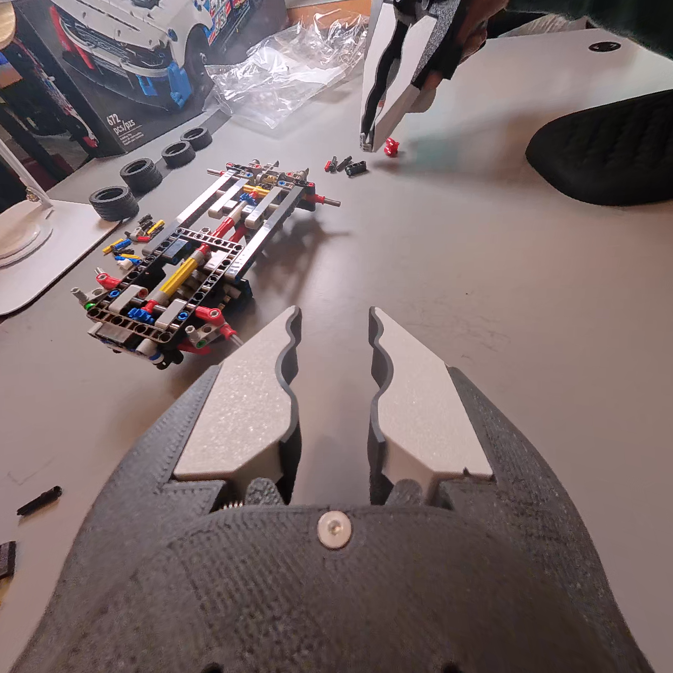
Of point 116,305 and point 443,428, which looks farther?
point 116,305

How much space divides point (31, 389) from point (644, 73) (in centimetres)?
69.1

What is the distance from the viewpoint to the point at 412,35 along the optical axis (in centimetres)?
23.5

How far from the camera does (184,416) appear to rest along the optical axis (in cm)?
7.6

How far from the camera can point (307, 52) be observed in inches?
17.96

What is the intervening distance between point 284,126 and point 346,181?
187 mm

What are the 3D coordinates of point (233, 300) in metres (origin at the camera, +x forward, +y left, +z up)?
(0.220, 0.080, 0.028)

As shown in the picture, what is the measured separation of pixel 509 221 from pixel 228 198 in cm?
23.2

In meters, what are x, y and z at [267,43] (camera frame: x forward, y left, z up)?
(0.454, 0.111, 0.471)

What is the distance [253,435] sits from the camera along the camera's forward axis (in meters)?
0.071

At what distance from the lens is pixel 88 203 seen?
14.79 inches

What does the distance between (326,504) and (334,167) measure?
0.326 metres

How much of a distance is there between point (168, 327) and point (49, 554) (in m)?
0.138

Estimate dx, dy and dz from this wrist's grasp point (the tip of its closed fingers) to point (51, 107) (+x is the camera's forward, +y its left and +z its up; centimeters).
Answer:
(25.0, 40.8, 31.2)

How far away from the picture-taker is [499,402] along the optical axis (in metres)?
0.161

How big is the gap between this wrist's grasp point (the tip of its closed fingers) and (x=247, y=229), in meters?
0.142

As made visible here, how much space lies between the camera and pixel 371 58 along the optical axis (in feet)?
0.871

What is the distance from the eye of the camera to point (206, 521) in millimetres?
51

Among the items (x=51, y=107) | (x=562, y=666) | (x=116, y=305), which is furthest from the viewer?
(x=51, y=107)

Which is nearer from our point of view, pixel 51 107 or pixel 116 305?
pixel 116 305

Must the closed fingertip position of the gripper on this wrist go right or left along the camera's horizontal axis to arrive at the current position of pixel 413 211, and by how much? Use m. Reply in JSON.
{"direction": "right", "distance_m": 0.071}

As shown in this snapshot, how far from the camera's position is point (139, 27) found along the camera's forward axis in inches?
15.30

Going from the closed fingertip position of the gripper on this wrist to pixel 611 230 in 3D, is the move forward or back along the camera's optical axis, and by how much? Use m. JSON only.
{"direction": "forward", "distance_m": 0.060}

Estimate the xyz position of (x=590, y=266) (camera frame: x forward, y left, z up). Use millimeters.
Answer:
(199, -179, 49)

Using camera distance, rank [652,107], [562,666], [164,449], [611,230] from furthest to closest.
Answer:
[652,107] → [611,230] → [164,449] → [562,666]

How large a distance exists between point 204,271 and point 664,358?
0.286 meters
